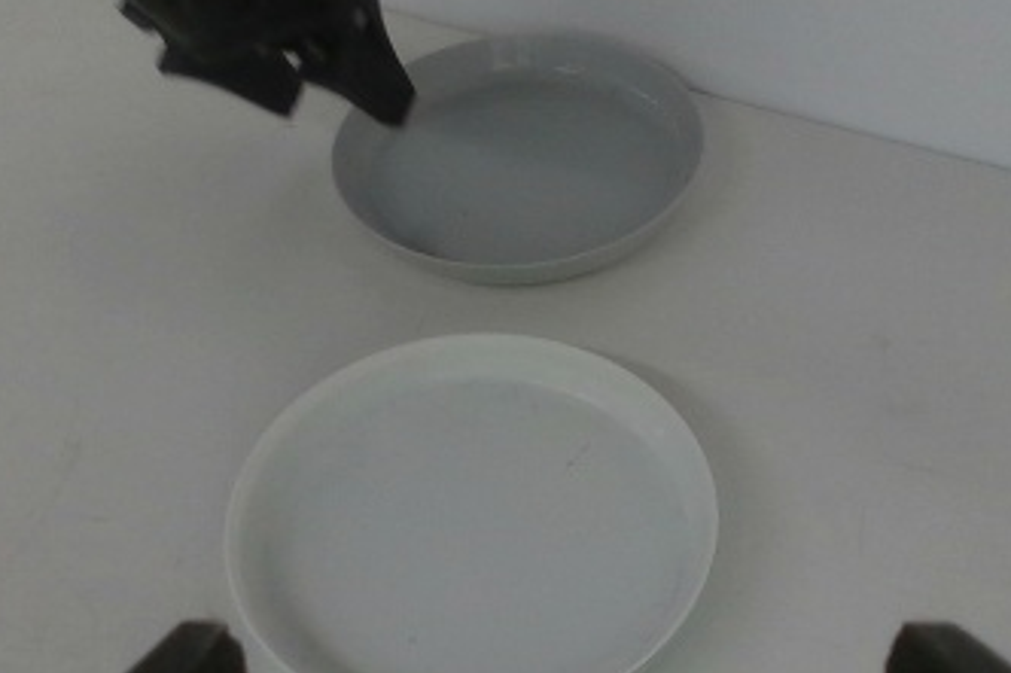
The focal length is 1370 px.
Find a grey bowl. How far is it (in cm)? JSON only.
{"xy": [531, 178], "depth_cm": 68.9}
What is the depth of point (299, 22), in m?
0.585
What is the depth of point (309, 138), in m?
0.727
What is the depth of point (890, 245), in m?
0.637
